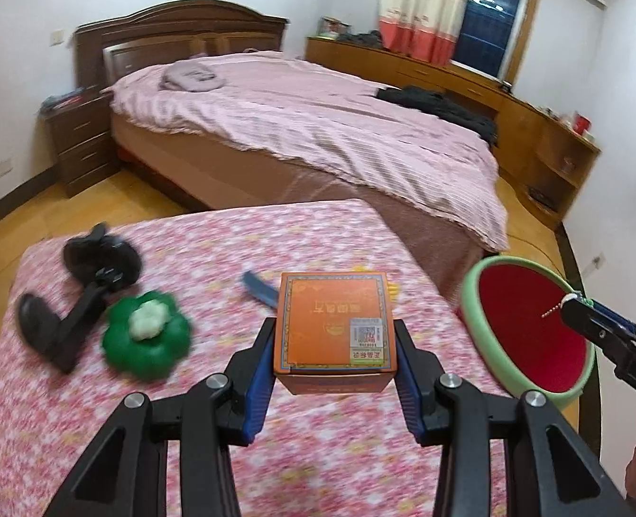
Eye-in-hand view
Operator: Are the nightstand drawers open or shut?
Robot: Shut
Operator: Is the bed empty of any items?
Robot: No, there are things lying on it.
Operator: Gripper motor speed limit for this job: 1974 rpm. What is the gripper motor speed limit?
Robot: 1974 rpm
Operator: As seen in the photo, which lies farther from the camera: the bin at pixel (527,317) or pixel (344,83)? Answer in a sentence.
Robot: Out of the bin at pixel (527,317) and pixel (344,83), the one further from the camera is pixel (344,83).
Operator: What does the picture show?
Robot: A gripper holds a small box above a table with a pink floral cover in a bedroom, with a large bed behind it.
Operator: Give me the depth of the green clover-shaped toy at pixel (147,334). I need it in centimetres. Answer in a sentence.
Robot: Looking through the camera, the green clover-shaped toy at pixel (147,334) is about 21.1 cm away.
